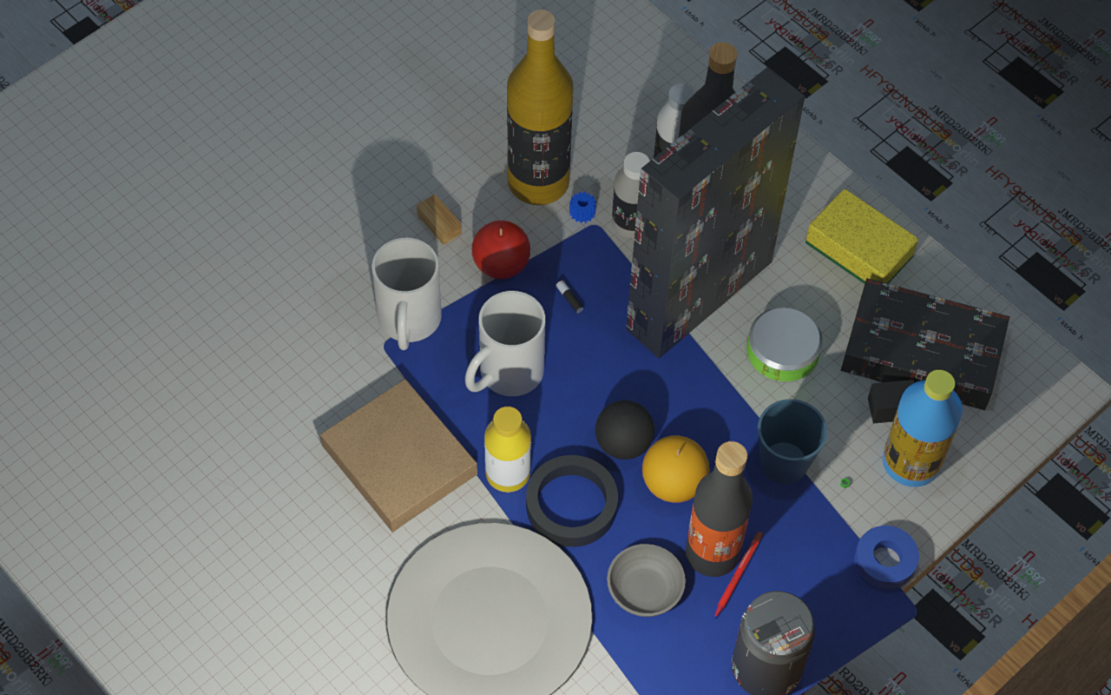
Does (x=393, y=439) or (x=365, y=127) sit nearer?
(x=393, y=439)

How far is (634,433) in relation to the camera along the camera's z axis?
2.23 m

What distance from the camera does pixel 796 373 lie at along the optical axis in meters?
2.31

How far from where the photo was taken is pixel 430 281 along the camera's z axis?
2270 millimetres

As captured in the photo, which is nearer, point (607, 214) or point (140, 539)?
point (140, 539)

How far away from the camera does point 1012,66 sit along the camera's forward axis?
334.7 centimetres

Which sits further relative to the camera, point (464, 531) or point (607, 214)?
point (607, 214)

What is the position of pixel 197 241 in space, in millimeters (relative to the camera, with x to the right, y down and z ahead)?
(-428, -126, 2419)

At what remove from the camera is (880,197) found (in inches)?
97.18

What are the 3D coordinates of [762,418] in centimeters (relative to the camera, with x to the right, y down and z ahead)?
(22.7, 7.8, 221.8)

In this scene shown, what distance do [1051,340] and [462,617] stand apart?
769 millimetres

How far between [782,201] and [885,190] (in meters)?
0.95

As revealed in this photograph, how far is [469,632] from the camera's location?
216.6 centimetres

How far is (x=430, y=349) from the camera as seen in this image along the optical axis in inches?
92.42

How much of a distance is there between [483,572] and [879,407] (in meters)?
0.48

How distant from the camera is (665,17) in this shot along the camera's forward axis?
260.6 centimetres

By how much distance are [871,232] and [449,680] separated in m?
0.74
